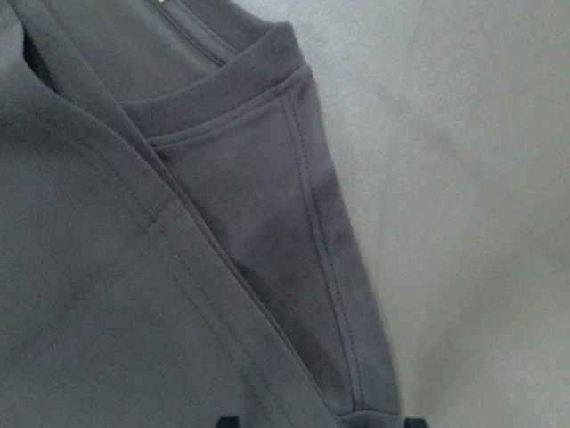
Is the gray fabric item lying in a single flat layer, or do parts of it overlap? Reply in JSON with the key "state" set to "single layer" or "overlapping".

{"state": "overlapping"}

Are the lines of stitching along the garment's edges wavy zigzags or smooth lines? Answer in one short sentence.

The stitching runs in smooth lines along the edges.

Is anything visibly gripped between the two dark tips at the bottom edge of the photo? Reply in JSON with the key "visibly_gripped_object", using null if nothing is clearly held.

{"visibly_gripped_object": null}

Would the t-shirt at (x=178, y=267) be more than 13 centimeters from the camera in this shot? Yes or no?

Yes

